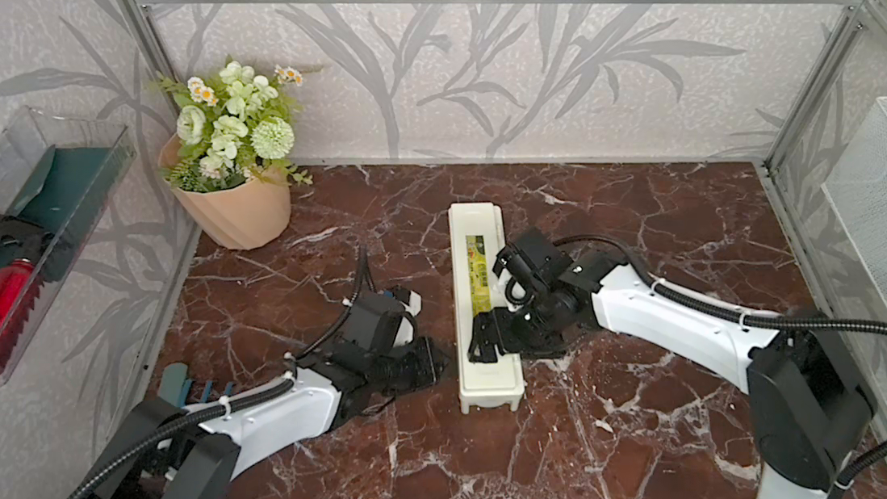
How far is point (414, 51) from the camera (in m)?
1.08
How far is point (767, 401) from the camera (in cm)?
47.9
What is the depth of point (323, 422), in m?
0.62
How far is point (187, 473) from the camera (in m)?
0.44
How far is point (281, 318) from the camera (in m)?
1.01
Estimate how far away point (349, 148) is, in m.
1.25
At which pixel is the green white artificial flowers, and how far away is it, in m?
(233, 130), 0.880 m
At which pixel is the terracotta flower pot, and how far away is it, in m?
(255, 212), 0.970 m
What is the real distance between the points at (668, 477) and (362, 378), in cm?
47.0
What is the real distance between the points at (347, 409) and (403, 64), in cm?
66.2
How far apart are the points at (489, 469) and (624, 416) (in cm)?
21.8
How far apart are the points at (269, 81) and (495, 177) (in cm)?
49.2
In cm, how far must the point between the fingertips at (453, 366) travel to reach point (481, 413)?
8.6
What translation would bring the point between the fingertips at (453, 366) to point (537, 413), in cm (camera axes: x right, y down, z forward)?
12.7, 7.3, 1.3
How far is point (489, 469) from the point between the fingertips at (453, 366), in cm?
15.1
